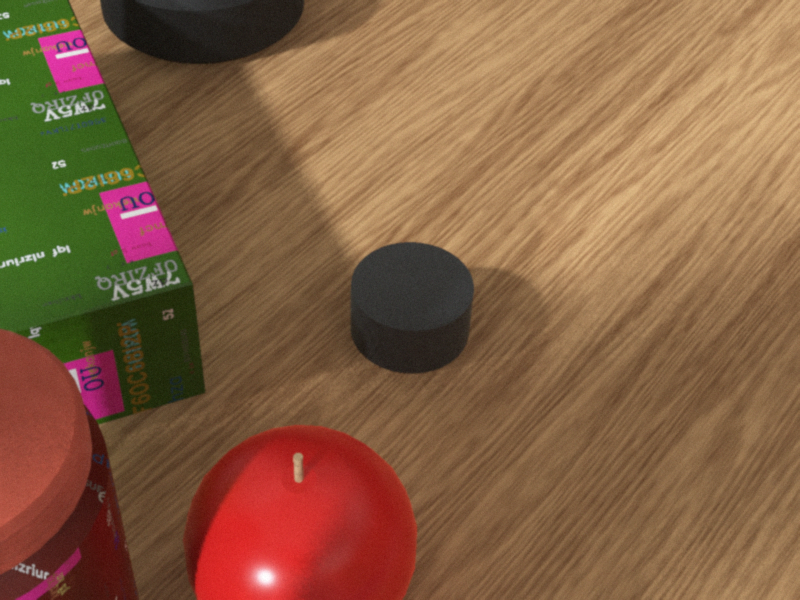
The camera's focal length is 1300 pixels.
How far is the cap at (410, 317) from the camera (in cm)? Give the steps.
Actual span ≈ 4.9 cm
Opposite edges: (409, 373), (413, 242)
Span in the image = √((413 - 409)² + (373 - 242)²) = 131 px
Distance from the camera = focal length × actual span / span in the image = 1300 × 4.9 / 131 = 48.6 cm
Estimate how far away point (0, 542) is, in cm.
27.6
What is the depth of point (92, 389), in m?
0.43
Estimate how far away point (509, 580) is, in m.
0.41
